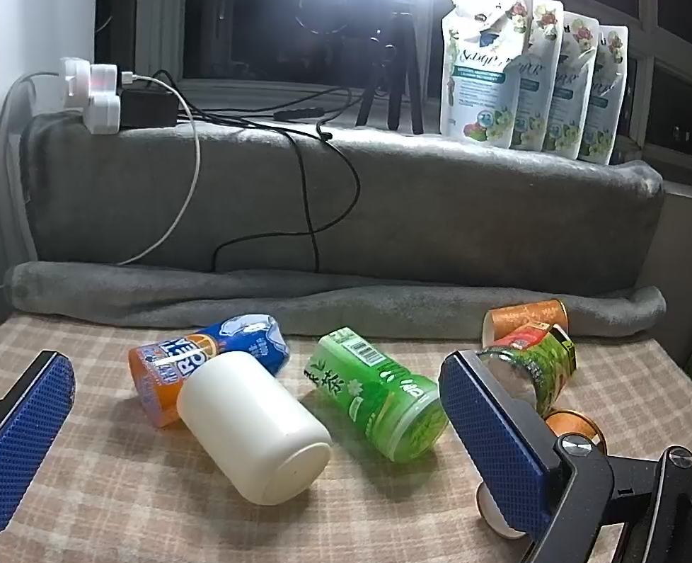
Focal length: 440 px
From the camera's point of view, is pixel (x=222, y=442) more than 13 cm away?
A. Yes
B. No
A
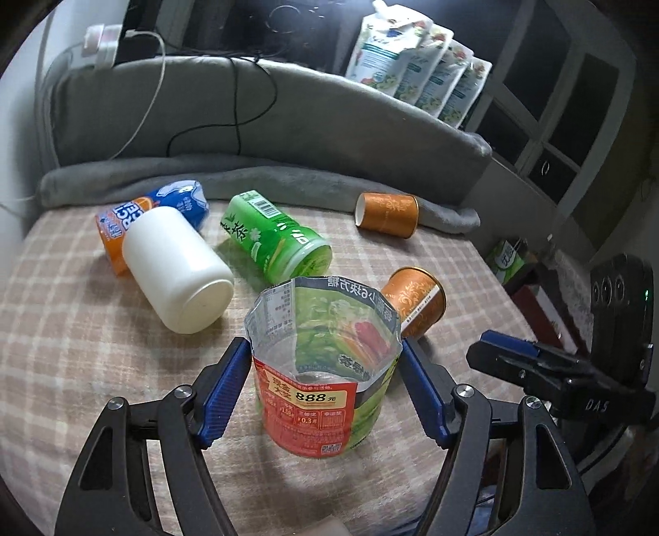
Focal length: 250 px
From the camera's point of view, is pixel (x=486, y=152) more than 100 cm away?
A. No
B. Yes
A
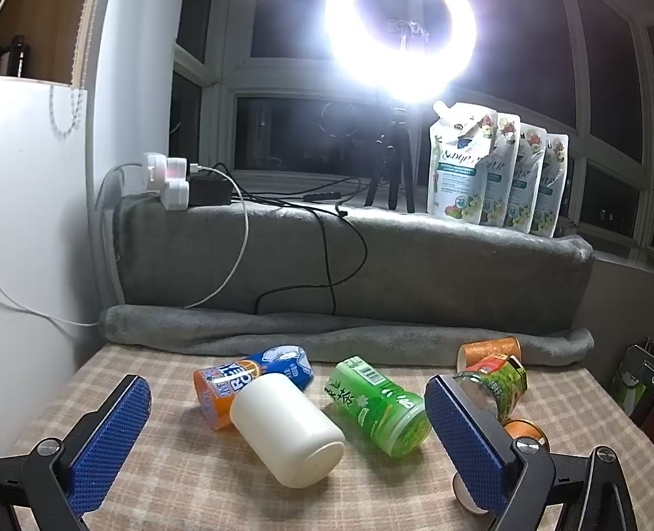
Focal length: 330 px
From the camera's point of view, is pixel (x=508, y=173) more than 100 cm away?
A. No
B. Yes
A
